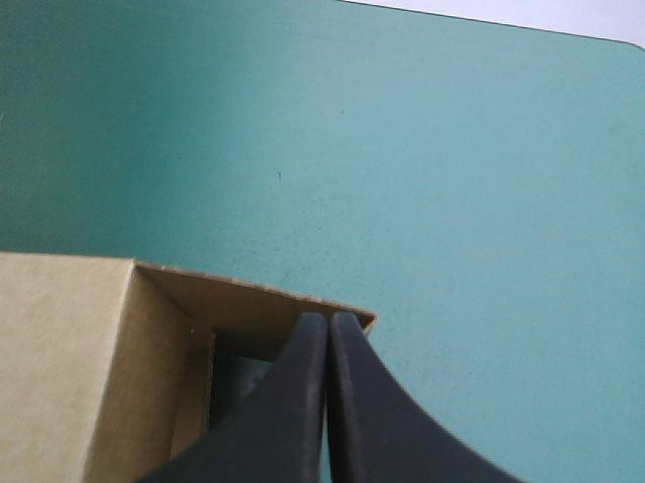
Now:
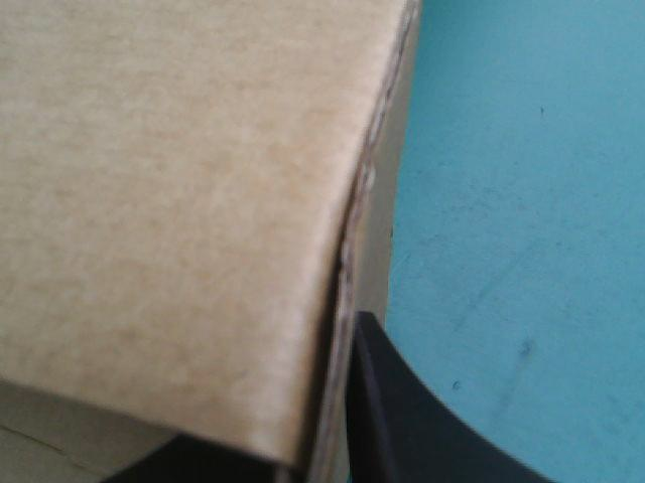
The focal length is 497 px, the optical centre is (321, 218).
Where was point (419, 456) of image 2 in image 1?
on the gripper
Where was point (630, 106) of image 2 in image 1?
[332, 185]
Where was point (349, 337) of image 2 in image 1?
on the gripper
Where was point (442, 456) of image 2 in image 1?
on the gripper
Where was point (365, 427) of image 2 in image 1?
on the gripper
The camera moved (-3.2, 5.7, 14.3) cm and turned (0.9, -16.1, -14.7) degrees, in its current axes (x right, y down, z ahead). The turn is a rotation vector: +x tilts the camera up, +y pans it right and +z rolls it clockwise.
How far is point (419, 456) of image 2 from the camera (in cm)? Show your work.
In image 1: it moves with the camera, so can't triangulate
Depth by eye ≈ 6.5 cm
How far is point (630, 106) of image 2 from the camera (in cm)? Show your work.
In image 1: (332, 185)
Lens distortion: small
Without the rotation = (332, 185) rotated by (-0.9, 16.1, 14.7) degrees = (482, 214)
Shift in x = 482 - 630 = -148 px
Pixels from centre = 482 - 321 = 161 px
Depth = (focal length × move right - pixels from centre × move ahead) / shift = (497 × (-3.2) - 161 × 14.3) / (-148) = (-1590.4 - 2302.3) / (-148) = -3892.7 / (-148) = 26.3 cm
